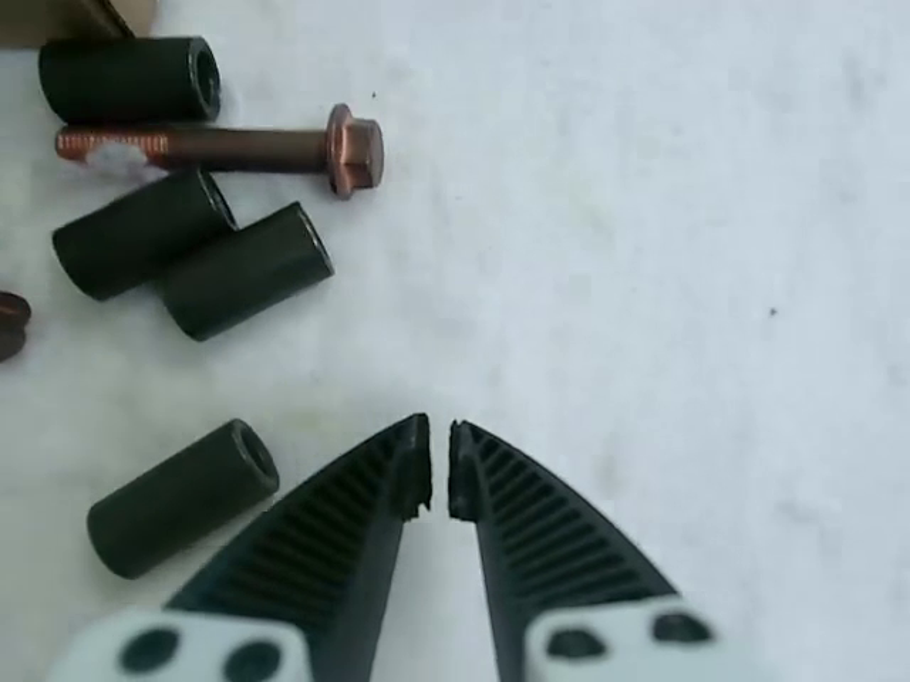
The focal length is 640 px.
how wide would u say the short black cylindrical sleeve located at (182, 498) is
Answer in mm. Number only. 17
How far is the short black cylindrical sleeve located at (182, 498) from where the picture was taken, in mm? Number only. 131
